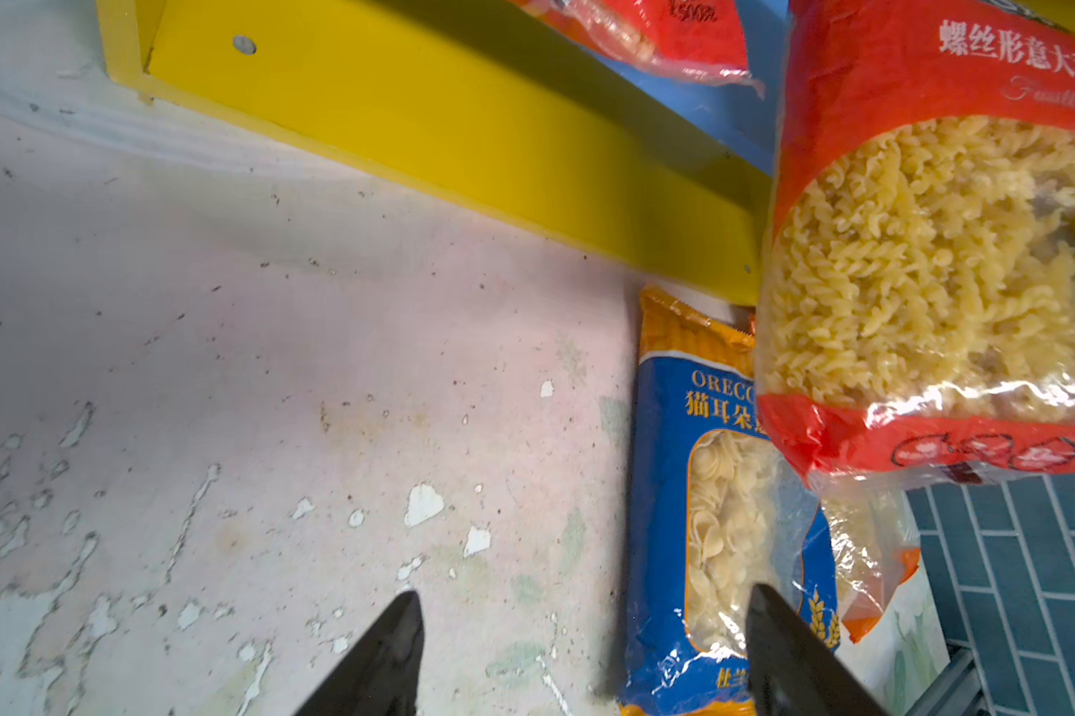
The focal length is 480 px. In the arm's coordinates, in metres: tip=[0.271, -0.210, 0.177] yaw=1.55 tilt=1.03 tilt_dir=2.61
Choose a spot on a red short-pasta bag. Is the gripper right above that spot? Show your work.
Red short-pasta bag: pixel (950, 341)
Spot straight below the gripper: (338, 568)
Offset right in the picture ≈ 0.135 m
Offset up in the picture ≈ 0.070 m
Picture right, in the arm's axes = (cos(yaw), sin(yaw)) = (cos(1.55), sin(1.55)) = (0.021, 1.000)
Picture up, in the arm's axes = (-sin(yaw), cos(yaw)) = (-1.000, 0.021)
Move = offset right × picture right + offset up × picture up = 0.135 × (0.021, 1.000) + 0.070 × (-1.000, 0.021) = (-0.067, 0.136) m
Target = tip + move = (0.271, -0.210) + (-0.067, 0.136) = (0.204, -0.074) m
Length of the move = √((-0.067)² + 0.136²) = 0.152 m
Lined up (within 0.02 m)? 0.152 ≥ 0.02, so no
